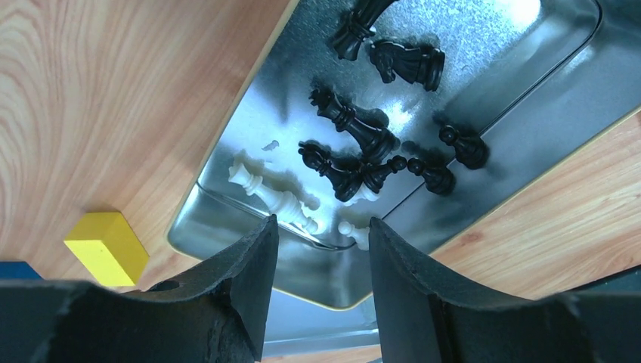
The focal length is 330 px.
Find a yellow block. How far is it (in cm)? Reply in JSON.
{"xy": [106, 246], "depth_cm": 20.1}
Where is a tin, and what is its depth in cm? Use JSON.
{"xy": [529, 68], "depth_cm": 15.0}
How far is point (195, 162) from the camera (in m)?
0.189
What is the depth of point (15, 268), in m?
0.251
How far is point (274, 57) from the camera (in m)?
0.147
